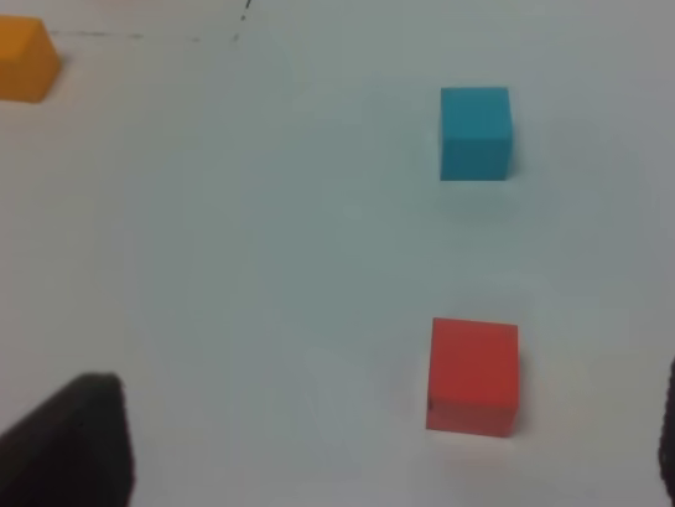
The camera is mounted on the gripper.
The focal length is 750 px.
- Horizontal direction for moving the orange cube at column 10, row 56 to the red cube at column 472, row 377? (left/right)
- right
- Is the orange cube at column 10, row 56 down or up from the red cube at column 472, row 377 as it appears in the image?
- up
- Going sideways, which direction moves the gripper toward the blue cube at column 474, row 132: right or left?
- right
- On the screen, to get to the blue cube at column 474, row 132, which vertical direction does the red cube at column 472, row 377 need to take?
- up
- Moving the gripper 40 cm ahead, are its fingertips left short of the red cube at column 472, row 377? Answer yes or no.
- no
